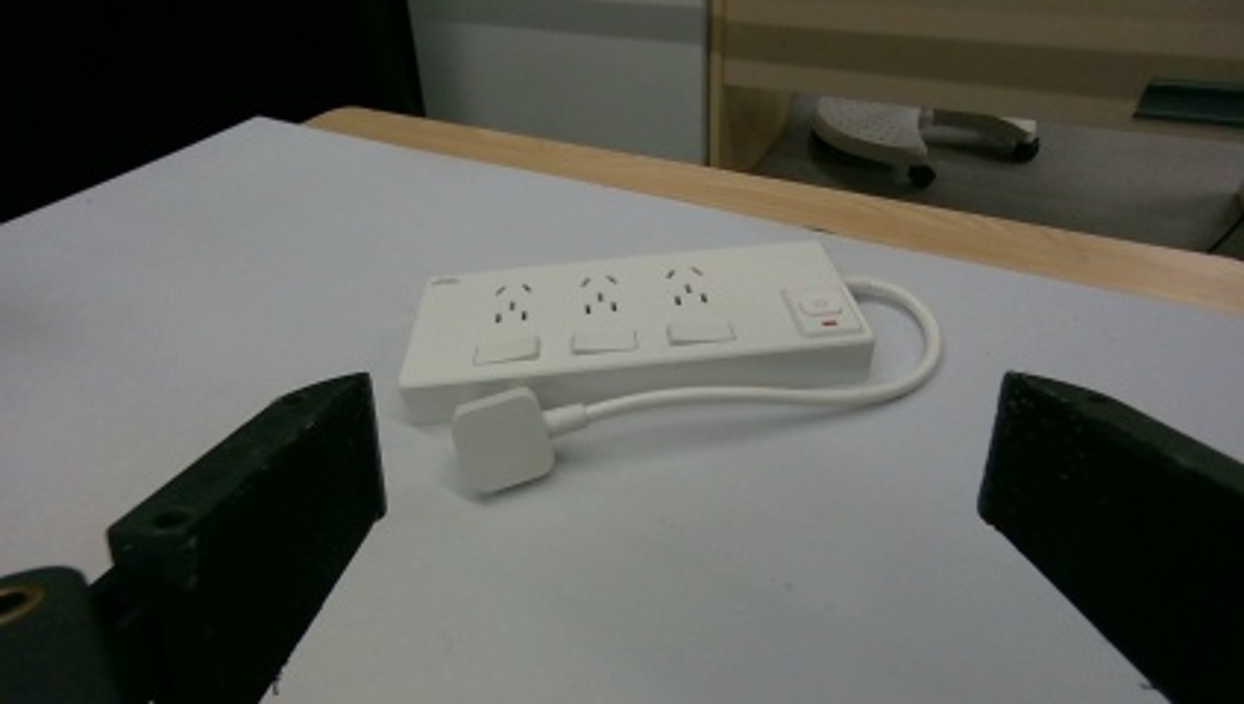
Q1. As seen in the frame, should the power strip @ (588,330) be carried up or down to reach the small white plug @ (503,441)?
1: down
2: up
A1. 1

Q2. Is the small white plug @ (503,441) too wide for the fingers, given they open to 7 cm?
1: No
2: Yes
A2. 1

